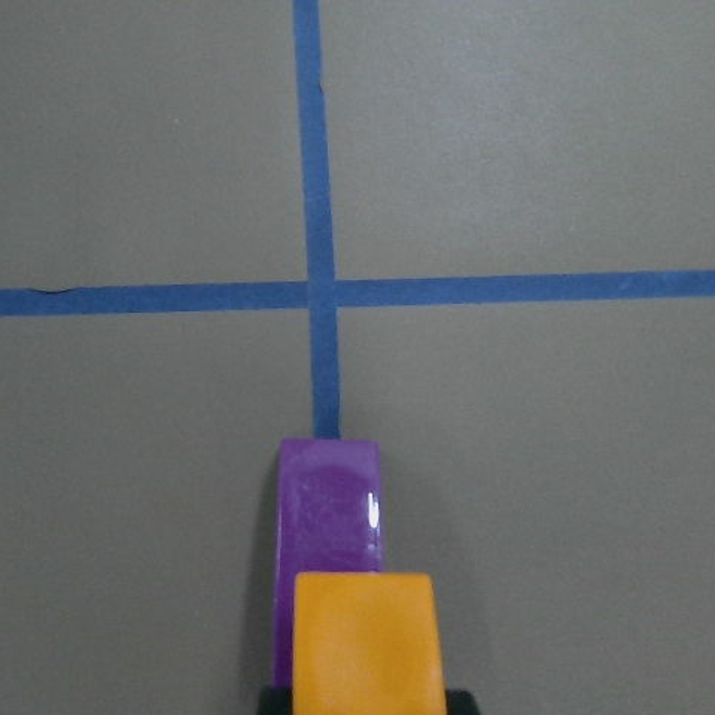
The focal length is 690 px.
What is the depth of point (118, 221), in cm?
24.7
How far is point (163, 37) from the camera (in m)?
0.259
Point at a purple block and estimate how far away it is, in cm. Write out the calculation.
Position in the image: (329, 477)
Endpoints: (275, 562), (380, 565)
Size in the image = √((380 − 275)² + (565 − 562)²) = 105 px
Real size ≈ 3.0 cm
Depth = focal length × real size / size in the image = 690 × 3.0 / 105 = 19.7 cm
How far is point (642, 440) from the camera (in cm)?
23.6
